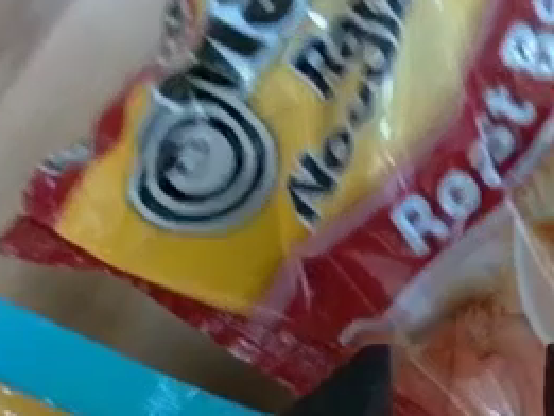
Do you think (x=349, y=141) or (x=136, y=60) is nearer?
(x=349, y=141)

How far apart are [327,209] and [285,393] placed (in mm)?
67

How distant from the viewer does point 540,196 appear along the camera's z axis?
0.332ft

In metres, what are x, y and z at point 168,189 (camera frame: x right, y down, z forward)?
(-0.015, -0.002, 0.101)

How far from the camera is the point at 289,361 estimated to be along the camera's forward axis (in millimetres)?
109

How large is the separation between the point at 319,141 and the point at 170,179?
0.84 inches

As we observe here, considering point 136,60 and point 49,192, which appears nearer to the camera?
point 49,192

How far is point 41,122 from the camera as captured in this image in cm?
14.0

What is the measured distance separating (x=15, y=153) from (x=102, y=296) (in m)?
0.032

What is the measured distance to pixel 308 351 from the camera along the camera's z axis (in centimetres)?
10.7

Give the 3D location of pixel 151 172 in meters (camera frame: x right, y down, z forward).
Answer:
(-0.017, -0.005, 0.101)

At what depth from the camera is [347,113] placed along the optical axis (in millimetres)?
99

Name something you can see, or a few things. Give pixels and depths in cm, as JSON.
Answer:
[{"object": "Roast Beef packet", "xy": [355, 124], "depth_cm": 9.9}]

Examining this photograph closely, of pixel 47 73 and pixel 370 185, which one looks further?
pixel 47 73

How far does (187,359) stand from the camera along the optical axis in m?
0.150

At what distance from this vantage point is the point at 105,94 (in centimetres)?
14.0

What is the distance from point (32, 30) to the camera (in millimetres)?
137

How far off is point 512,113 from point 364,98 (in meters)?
0.022
